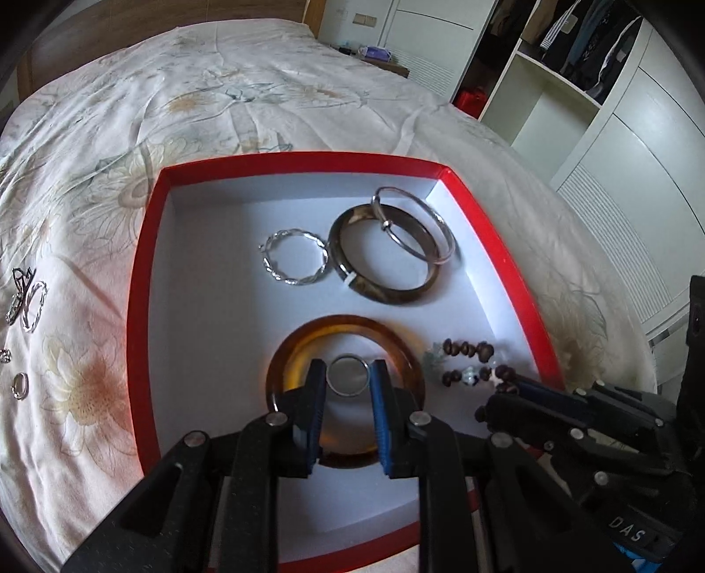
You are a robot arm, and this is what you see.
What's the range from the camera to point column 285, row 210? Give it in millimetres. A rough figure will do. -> about 169 mm
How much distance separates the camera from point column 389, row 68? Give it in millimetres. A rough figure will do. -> about 1160 mm
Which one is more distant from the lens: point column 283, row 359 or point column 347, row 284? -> point column 347, row 284
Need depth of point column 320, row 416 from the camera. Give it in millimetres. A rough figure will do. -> about 89 mm
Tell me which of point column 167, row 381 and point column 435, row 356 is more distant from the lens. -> point column 435, row 356
